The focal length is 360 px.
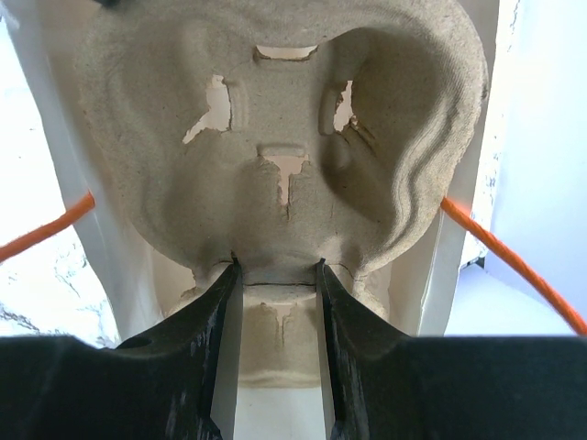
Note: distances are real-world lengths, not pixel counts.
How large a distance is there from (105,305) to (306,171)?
335 millimetres

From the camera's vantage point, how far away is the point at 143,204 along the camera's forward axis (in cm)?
11.0

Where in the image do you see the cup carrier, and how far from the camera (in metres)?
[275, 137], 0.141 metres

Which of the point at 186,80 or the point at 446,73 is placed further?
the point at 186,80

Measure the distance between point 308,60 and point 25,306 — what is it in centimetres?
37.3

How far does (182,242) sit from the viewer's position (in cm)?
13.0

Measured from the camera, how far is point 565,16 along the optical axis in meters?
0.427

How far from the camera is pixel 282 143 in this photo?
0.466 feet

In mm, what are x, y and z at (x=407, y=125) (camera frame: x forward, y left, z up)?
(105, -33, 28)

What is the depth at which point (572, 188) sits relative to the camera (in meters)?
0.491

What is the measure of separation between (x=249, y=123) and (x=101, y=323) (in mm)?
351

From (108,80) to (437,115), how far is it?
0.270ft

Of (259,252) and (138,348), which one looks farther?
(259,252)

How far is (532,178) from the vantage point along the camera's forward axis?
1.775 feet

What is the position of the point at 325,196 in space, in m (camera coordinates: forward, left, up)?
(0.144, -0.012, 0.010)

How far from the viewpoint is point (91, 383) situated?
0.032 m

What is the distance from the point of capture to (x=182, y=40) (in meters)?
0.100

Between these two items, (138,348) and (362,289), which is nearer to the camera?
(138,348)
